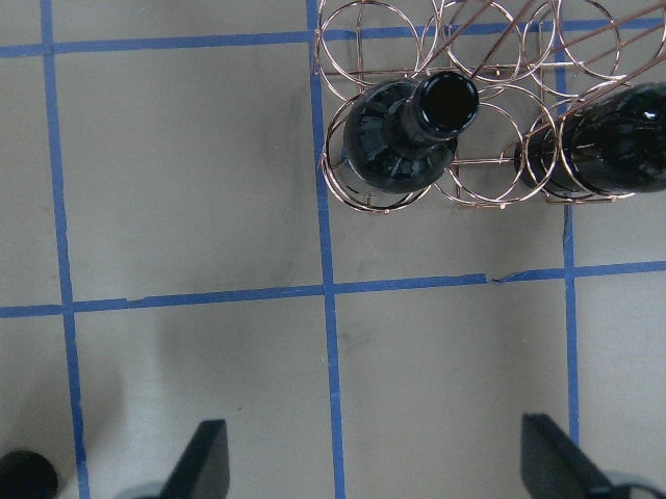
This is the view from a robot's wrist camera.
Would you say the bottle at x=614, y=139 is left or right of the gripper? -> right
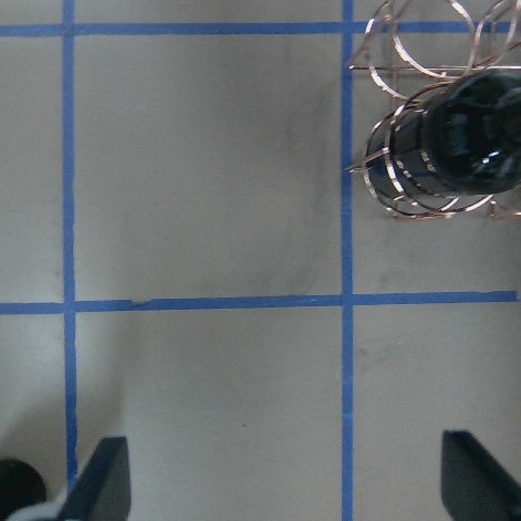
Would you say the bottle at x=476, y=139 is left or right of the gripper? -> right
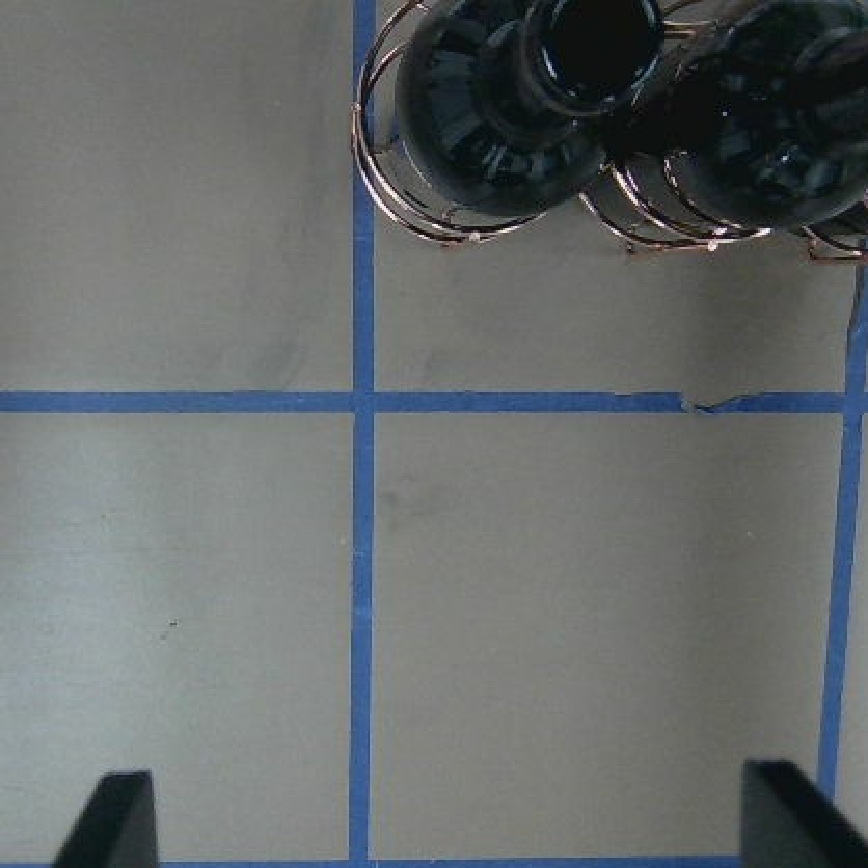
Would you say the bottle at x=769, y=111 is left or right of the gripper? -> right
